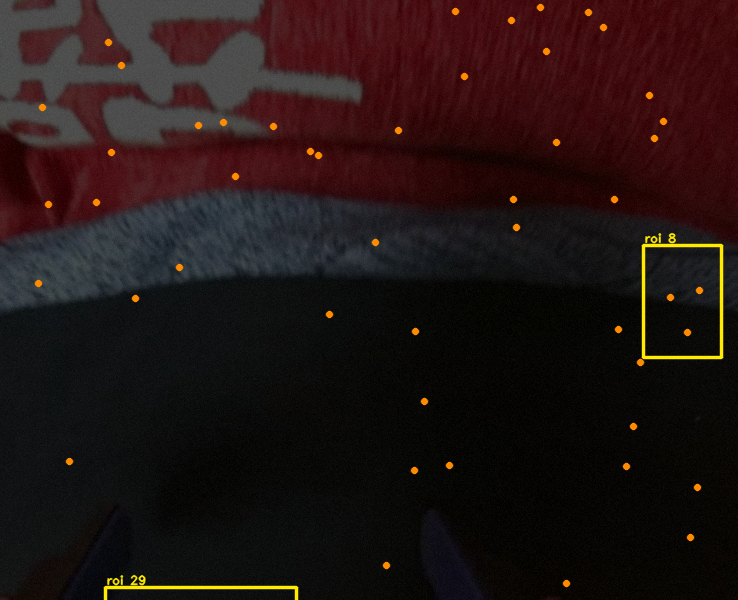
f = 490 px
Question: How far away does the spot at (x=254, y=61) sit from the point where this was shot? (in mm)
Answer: 133 millimeters

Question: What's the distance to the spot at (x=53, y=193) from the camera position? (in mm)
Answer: 197 millimeters

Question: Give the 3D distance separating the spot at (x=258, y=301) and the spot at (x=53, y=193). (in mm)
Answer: 134 millimeters

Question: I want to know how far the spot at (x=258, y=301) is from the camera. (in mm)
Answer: 151 millimeters

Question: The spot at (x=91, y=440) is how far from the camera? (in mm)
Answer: 128 millimeters

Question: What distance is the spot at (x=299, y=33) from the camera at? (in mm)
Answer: 127 millimeters

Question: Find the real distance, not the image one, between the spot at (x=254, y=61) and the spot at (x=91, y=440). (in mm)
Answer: 127 millimeters

